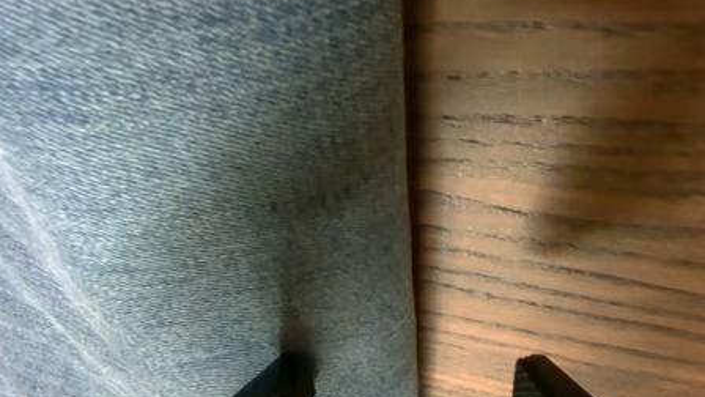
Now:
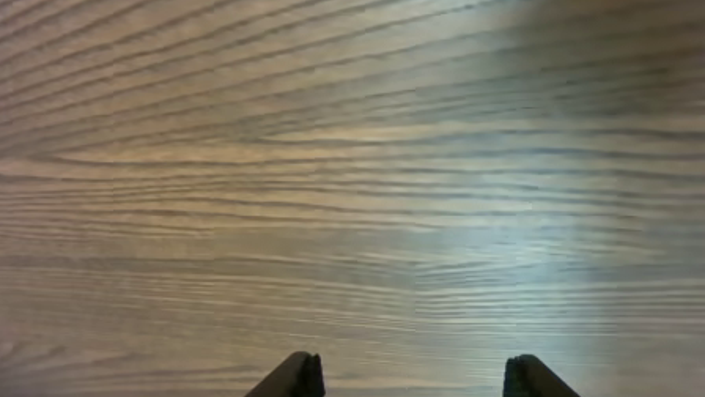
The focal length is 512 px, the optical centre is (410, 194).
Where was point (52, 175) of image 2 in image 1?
out of view
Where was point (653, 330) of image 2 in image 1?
out of view
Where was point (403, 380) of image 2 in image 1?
out of view
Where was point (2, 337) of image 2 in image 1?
out of view
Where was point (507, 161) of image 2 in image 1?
out of view
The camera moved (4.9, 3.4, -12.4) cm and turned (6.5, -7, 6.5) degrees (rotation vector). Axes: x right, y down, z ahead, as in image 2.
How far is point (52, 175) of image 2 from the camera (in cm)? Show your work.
Same point in image 1: out of view, so can't triangulate
Estimated depth ≈ 29.2 cm
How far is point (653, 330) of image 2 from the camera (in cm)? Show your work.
Same point in image 1: out of view, so can't triangulate
Estimated depth ≈ 23.6 cm
